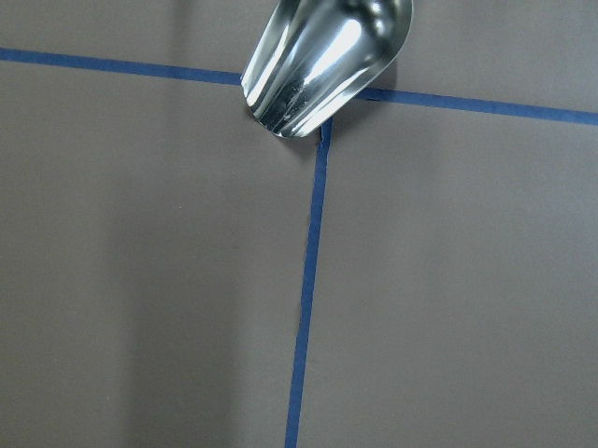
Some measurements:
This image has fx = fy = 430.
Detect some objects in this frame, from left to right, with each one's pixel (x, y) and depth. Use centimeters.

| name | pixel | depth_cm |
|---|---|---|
| blue tape | [310, 263] | 36.0 |
| blue tape | [489, 106] | 35.9 |

